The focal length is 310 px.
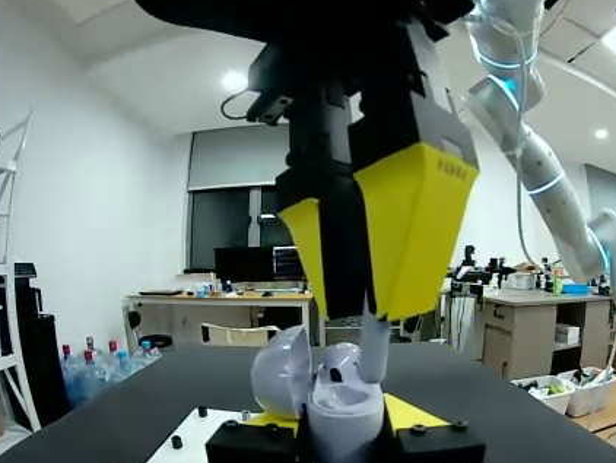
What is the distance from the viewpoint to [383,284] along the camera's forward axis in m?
0.065

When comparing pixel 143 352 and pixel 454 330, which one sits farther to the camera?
pixel 454 330

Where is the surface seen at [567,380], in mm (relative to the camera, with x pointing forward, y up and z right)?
(1115, -785, 1456)

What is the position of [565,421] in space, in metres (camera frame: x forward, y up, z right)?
(0.218, -0.218, 0.310)

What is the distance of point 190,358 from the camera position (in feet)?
1.958

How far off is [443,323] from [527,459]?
247.9 cm

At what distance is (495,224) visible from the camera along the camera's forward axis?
2.742m

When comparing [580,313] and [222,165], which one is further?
[222,165]

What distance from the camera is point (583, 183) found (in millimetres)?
2802

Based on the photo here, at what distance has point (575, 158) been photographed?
282.3 centimetres

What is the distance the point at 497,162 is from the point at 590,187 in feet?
5.490

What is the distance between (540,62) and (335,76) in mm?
2469

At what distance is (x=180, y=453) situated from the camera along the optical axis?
0.233 metres

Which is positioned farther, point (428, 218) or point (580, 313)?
point (580, 313)

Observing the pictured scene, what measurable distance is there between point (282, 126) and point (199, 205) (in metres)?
1.238

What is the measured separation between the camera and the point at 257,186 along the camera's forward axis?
3209mm

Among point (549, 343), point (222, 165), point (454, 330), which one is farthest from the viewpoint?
point (222, 165)

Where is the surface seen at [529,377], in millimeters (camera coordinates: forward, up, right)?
(1355, -849, 1342)

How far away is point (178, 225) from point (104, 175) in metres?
1.116

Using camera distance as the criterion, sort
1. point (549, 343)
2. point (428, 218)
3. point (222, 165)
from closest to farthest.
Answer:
point (428, 218), point (549, 343), point (222, 165)

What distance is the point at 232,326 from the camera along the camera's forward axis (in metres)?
2.886

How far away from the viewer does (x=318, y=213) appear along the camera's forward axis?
0.282 ft

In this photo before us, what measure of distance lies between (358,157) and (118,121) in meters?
3.002
